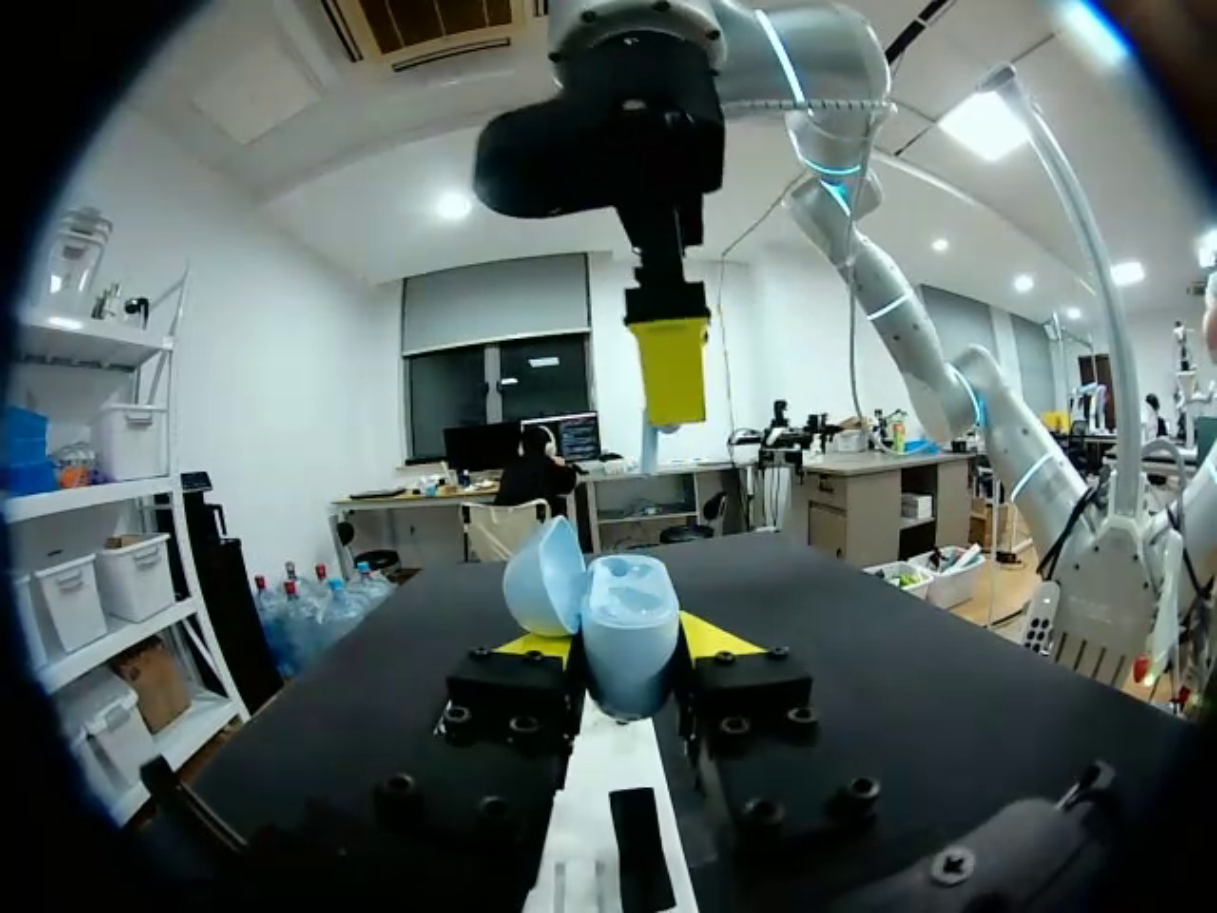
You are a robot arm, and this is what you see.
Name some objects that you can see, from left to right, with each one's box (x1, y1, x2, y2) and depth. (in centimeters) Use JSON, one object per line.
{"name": "plastic water bottle", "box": [319, 578, 365, 647], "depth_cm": 124.0}
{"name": "plastic water bottle", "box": [357, 561, 396, 611], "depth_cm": 147.6}
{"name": "computer monitor", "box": [443, 422, 521, 472], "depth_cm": 249.7}
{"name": "white chair", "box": [460, 498, 550, 561], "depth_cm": 173.9}
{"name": "computer monitor", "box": [521, 413, 601, 462], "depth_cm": 267.1}
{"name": "white storage bin", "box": [911, 546, 985, 609], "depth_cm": 128.1}

